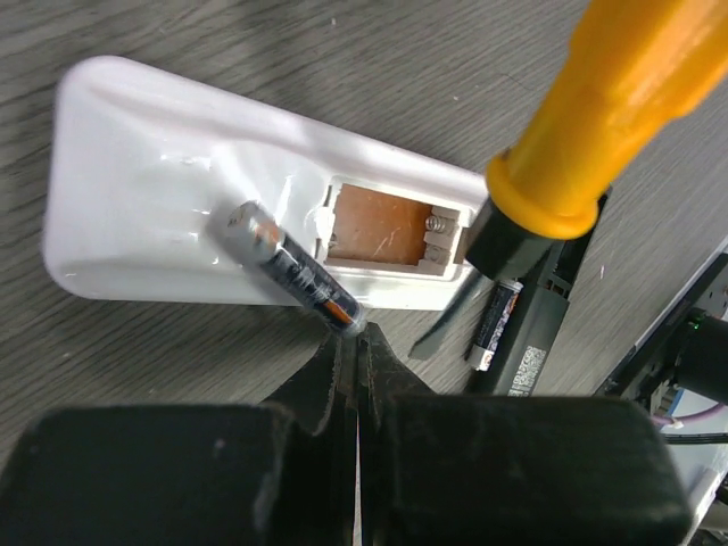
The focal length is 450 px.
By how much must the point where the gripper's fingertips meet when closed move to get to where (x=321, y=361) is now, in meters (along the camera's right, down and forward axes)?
(-0.007, 0.002, -0.043)

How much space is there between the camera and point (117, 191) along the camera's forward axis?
0.09 metres

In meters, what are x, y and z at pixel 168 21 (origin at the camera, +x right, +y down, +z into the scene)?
(-0.044, -0.056, 0.098)

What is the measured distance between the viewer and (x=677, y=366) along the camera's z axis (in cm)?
34.6

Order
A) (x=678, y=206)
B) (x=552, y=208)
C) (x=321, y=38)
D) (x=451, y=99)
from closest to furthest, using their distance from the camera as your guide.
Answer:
(x=552, y=208), (x=321, y=38), (x=451, y=99), (x=678, y=206)

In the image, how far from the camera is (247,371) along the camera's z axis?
0.14 meters

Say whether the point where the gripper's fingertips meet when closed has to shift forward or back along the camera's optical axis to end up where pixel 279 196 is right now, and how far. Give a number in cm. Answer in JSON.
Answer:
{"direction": "back", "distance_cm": 4.5}

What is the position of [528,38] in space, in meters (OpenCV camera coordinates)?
(0.062, -0.091, 0.169)

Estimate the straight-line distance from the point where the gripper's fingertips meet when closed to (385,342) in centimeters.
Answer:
2.9

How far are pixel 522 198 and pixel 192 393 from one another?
0.10 m

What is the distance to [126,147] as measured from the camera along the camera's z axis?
85 millimetres

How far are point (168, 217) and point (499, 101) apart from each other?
0.13 m

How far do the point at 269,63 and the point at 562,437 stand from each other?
0.366 ft

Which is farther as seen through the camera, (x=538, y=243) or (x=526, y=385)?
(x=526, y=385)

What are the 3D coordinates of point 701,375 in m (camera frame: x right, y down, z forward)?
(0.254, 0.076, 0.334)

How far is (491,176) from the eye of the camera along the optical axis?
0.07 m

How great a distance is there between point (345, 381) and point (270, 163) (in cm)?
5.1

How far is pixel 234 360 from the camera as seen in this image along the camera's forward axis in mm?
132

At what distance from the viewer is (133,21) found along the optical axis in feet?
0.31

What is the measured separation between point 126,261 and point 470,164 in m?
0.12

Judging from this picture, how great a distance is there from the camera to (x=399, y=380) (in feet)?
0.31

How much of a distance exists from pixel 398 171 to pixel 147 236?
0.07 m

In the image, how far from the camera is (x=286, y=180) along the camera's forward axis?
0.342ft

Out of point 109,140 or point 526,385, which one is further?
point 526,385

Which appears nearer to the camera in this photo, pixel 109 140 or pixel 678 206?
pixel 109 140

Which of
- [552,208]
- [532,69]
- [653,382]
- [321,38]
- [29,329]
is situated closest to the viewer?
[552,208]

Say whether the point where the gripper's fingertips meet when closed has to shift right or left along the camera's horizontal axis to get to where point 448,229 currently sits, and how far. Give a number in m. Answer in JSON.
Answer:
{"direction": "right", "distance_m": 0.030}
